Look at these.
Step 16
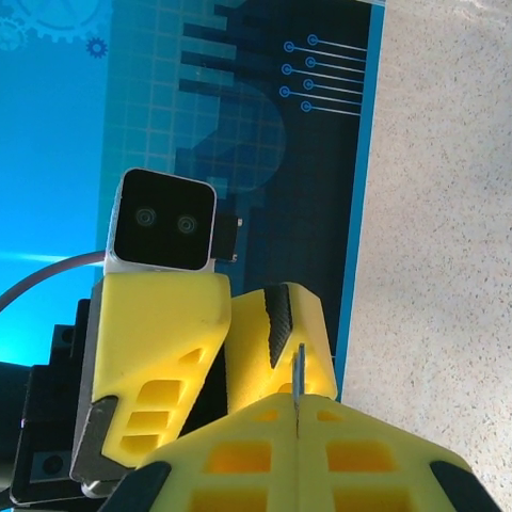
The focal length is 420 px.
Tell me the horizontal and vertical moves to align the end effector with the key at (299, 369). Move the gripper 0.0 cm right and 0.4 cm up.
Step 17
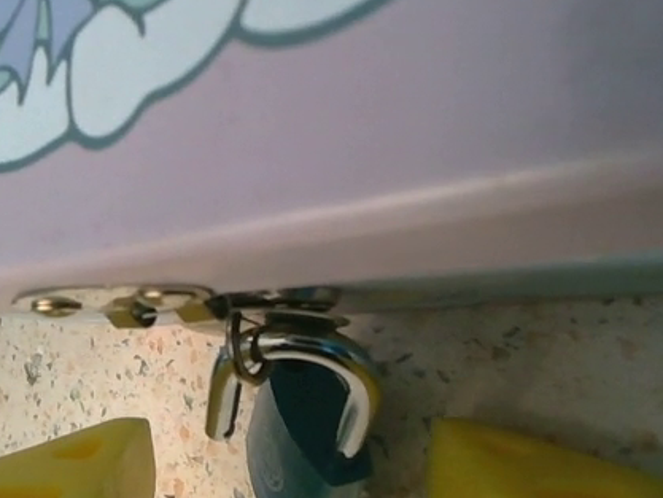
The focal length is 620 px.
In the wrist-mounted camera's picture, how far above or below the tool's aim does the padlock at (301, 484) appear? 0.1 cm down in the tool frame.
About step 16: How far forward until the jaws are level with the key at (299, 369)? Roughly 1.0 cm.
